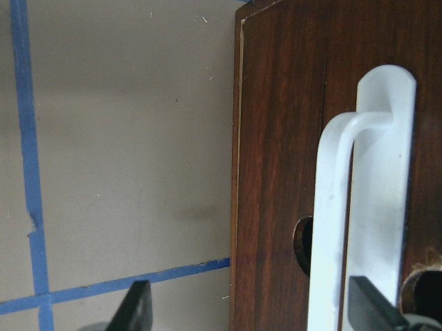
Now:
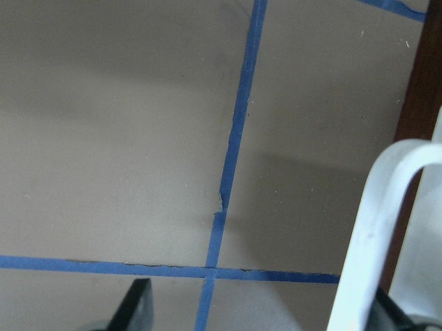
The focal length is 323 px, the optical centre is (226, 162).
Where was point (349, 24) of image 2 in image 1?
[133, 7]
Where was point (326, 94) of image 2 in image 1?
[128, 83]
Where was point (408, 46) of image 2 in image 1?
[207, 22]
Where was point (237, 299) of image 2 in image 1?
[86, 319]
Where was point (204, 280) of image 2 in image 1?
[38, 309]
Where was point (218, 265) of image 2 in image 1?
[51, 289]
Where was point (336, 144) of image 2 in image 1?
[155, 132]
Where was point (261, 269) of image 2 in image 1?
[106, 281]
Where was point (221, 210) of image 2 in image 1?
[35, 229]
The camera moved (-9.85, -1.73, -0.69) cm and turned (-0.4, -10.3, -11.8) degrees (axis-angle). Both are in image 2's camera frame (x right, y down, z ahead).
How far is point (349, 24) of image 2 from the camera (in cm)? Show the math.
Match in image 1: (133, 7)
Lens distortion: small
Corrected for the turn = (133, 7) rotated by (0.4, 10.3, 11.8) degrees = (225, -1)
Disparity in x = 225 − 349 = -124 px
Pixels from centre = 225 − 226 = -1 px
Depth = (focal length × move right − pixels from centre × move ahead) ÷ disparity = (323 × (-9.85) − (-1) × (-0.69)) ÷ (-124) = (-3181.55 − 0.69) ÷ (-124) = -3182.24 ÷ (-124) = 25.7 cm
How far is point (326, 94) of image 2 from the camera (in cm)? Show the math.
Match in image 1: (128, 83)
Lens distortion: small
Corrected for the turn = (128, 83) rotated by (0.4, 10.3, 11.8) degrees = (206, 71)
Disparity in x = 206 − 326 = -120 px
Pixels from centre = 206 − 226 = -20 px
Depth = (focal length × move right − pixels from centre × move ahead) ÷ disparity = (323 × (-9.85) − (-20) × (-0.69)) ÷ (-120) = (-3181.55 − 13.8) ÷ (-120) = -3195.35 ÷ (-120) = 26.6 cm
